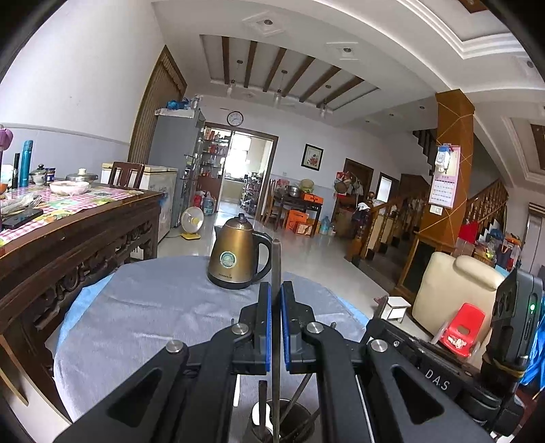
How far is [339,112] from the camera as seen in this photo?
3.698 metres

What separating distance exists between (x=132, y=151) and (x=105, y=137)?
0.693m

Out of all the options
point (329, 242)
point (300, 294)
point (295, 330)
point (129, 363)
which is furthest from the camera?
point (329, 242)

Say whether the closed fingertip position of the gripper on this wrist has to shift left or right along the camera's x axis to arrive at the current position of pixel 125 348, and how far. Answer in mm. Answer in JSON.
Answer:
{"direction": "left", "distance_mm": 292}

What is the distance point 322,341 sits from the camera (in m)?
0.069

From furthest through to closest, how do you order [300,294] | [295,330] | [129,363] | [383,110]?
1. [383,110]
2. [300,294]
3. [129,363]
4. [295,330]

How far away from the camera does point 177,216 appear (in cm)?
293.6

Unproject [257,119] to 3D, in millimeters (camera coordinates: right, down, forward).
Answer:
(-345, -2656, 4305)

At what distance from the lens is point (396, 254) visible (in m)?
2.895

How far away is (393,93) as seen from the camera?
2177mm

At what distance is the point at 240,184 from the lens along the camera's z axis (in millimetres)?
5046

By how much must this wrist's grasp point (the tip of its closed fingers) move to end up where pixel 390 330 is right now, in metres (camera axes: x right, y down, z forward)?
(0.103, 0.048, 0.017)

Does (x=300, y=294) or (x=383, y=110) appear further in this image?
(x=383, y=110)

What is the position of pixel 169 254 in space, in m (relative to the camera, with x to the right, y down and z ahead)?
(-1.114, 0.215, 2.087)

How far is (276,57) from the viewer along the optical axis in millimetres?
2216

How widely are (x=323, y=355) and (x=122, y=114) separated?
2.555 metres

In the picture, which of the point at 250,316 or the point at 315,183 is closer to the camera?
the point at 250,316

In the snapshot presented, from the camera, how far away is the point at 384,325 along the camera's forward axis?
0.155m

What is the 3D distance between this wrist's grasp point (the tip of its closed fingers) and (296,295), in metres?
0.614

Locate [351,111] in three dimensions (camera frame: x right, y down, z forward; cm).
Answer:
(160.5, -247.2, 348.9)

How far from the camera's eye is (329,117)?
161.83 inches

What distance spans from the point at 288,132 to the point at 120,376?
508.8cm

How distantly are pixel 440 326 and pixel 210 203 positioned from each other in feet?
14.329

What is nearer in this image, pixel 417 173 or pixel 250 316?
pixel 250 316

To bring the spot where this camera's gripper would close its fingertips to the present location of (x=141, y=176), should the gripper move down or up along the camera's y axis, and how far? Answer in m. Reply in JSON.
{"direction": "up", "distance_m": 0.439}

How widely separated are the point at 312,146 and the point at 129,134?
403.0 centimetres

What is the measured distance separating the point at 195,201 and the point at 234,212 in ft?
3.168
